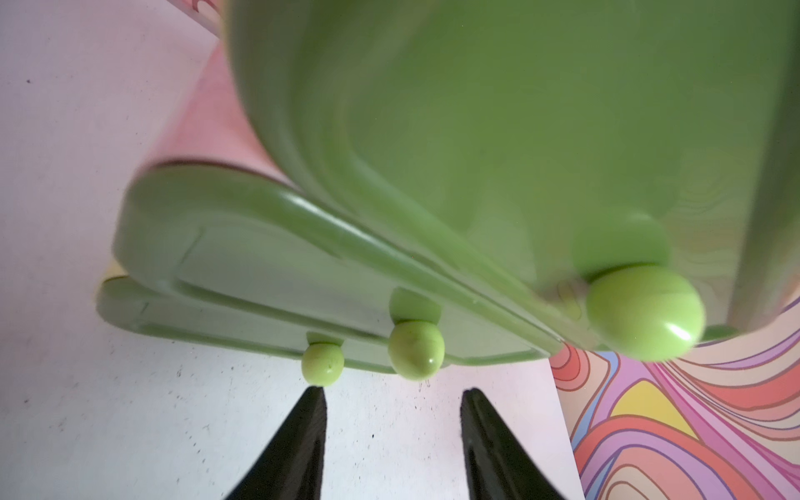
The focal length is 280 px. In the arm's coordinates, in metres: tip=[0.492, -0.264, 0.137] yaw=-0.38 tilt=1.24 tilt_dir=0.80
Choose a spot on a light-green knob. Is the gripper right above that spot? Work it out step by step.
Light-green knob: at (646, 309)
Spot straight below the gripper: (249, 421)
Offset right in the image ≈ 0.001 m
Offset up in the image ≈ 0.012 m
Image right, in the arm's axes = (cos(yaw), sin(yaw)) = (cos(-0.38), sin(-0.38)) = (0.929, -0.371)
Image up, in the arm's axes = (-sin(yaw), cos(yaw)) = (0.371, 0.929)
Move = offset right · image right + offset up · image up = 0.001 · (0.929, -0.371) + 0.012 · (0.371, 0.929) = (0.005, 0.011) m
Goal = tip + move = (0.492, -0.264) + (0.005, 0.011) = (0.497, -0.253) m
Distance to move = √(0.005² + 0.011²) = 0.012 m
Lined up (within 0.02 m)? 0.012 < 0.02, so yes
